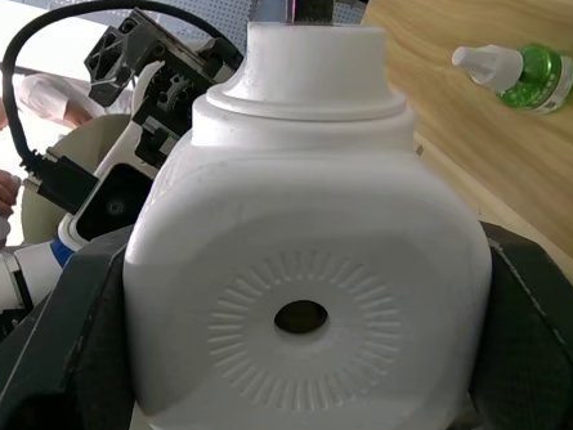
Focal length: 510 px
Input: What's the camera's distance to point x=504, y=124 in inches? Leave out the unit.
Output: 15.9
Input: Depth check: is point x=385, y=192 in front of point x=140, y=158 from the camera's point of view? True or false?
Output: true
Input: Can you estimate how far point x=385, y=192 is from point x=504, y=124 in inches? Leave out the unit.
Output: 14.8
Input: Looking at this photo, what's the depth of point x=180, y=234 in inches? Leave out the unit.
Output: 2.7
Input: Can you tell how far point x=343, y=202 is from the camera in inches? Leave out the unit.
Output: 2.7
Input: Is point x=298, y=142 less than 1 inch out from the lens? True or false?
Output: false
